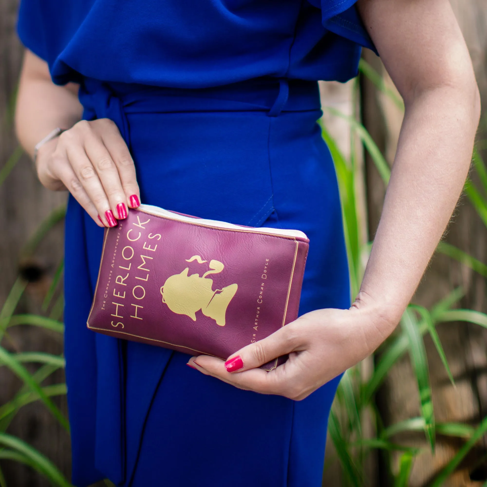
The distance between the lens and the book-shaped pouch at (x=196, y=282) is 608 mm.
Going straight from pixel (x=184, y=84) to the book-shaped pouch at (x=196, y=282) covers 201 mm.
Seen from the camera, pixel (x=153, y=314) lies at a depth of 618 mm.
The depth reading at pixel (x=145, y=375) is 664 mm.
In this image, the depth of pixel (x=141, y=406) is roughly 665 mm.
